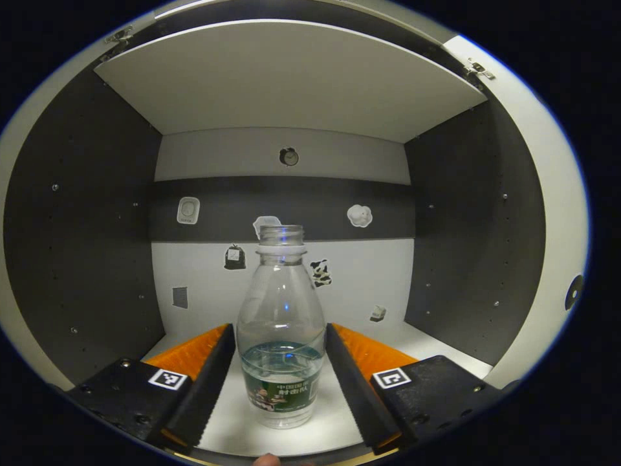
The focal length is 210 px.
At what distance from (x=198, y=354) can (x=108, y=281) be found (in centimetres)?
19.7

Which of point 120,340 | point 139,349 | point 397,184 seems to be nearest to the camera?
point 120,340

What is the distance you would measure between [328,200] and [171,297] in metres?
0.340

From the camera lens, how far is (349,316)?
14.84 inches

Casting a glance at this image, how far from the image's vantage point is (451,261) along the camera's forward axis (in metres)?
0.296

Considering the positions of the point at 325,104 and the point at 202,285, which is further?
the point at 202,285

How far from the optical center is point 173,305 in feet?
0.937

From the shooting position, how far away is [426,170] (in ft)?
1.143

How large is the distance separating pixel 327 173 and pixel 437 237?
24.4 cm

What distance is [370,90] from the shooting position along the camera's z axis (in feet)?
0.715

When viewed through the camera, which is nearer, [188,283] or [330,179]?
[188,283]

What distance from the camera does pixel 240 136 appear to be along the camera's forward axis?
0.309 meters

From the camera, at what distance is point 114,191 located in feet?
0.562

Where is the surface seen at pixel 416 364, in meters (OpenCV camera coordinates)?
(0.056, 0.072, 0.072)

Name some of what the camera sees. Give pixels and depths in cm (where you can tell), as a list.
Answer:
- bottle [281, 336]: 10.9 cm
- cabinet [81, 246]

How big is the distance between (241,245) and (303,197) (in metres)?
0.137

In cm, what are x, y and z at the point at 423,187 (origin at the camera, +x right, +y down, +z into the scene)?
(23.1, -10.3, 36.6)

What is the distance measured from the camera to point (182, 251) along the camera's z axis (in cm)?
29.0
